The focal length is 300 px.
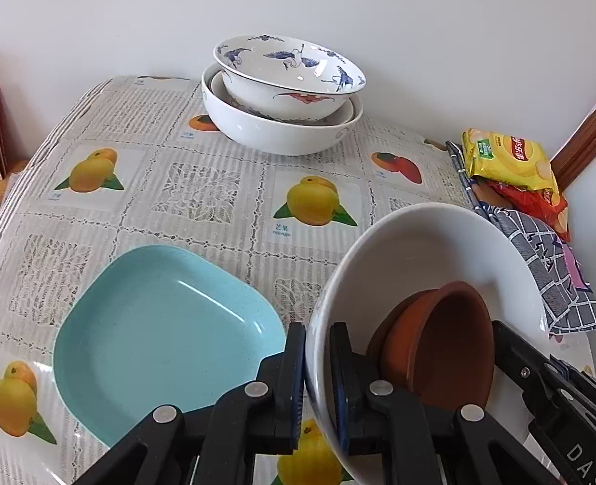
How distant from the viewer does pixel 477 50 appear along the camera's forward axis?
13.90 inches

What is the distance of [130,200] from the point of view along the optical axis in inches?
10.01

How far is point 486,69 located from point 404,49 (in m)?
0.164

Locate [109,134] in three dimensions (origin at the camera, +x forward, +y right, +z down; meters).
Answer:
(0.294, -0.232, -0.133)

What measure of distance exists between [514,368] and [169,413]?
143 mm

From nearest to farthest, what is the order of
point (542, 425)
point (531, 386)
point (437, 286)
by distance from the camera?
point (542, 425) → point (531, 386) → point (437, 286)

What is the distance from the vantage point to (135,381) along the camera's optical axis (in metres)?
0.166

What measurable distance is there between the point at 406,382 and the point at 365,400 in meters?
0.019

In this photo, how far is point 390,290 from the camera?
0.422 feet

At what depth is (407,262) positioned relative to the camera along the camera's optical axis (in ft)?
0.419

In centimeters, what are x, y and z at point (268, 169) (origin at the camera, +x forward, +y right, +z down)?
(32.2, -3.3, -8.1)

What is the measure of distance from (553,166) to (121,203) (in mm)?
864

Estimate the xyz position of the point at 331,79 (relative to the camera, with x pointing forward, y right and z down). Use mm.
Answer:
(357, 41, -220)

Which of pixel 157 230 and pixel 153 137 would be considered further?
pixel 153 137

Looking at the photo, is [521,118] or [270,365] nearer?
[270,365]

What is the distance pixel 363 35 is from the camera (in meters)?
0.358

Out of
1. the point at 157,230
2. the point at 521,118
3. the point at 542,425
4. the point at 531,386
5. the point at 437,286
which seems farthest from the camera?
the point at 521,118

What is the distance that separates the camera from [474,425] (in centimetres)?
5.5

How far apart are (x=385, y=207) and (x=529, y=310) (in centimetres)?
23.5

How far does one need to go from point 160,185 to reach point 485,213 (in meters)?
0.442

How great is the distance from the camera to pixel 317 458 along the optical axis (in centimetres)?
17.5

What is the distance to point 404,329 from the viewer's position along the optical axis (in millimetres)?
91

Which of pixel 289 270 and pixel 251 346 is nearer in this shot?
pixel 251 346
